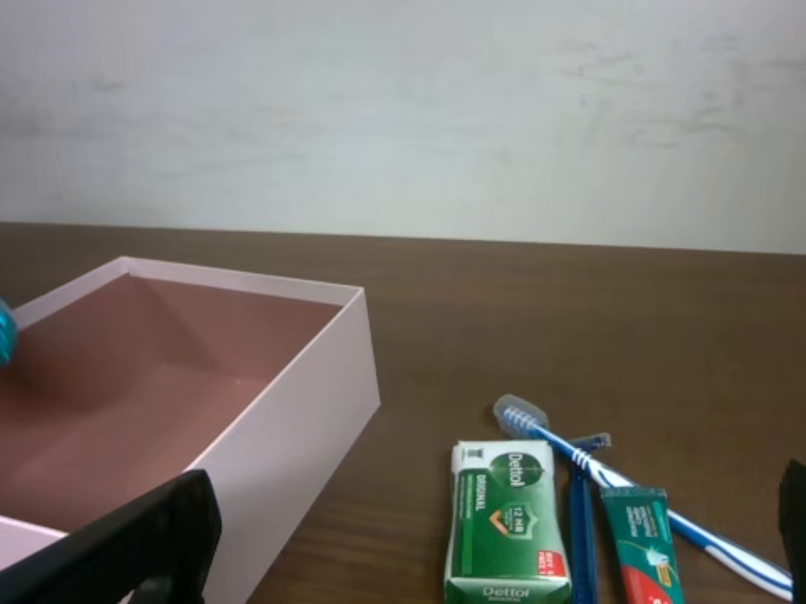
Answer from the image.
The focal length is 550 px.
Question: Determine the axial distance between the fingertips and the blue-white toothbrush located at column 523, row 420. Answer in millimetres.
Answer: Roughly 201 millimetres

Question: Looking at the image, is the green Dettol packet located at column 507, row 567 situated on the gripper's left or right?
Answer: Right

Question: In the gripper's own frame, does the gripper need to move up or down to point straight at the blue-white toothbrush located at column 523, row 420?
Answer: Down

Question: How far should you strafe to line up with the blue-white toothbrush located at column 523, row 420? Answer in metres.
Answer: 0.026 metres right

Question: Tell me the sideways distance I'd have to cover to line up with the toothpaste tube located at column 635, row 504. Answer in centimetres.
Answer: 8.0 centimetres right

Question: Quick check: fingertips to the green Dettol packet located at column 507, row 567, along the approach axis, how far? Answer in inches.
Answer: Roughly 3.7 inches

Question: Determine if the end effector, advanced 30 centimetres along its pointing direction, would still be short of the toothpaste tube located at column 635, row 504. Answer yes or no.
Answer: No

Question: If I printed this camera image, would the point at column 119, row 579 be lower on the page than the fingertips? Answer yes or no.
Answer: Yes

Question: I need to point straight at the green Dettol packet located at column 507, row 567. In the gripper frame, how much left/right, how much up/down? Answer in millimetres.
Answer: 12 millimetres right, then 133 millimetres down

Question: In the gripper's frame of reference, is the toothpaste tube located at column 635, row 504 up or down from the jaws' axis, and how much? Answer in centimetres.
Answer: 14.1 centimetres down

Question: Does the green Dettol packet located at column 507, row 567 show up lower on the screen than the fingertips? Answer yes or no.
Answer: Yes

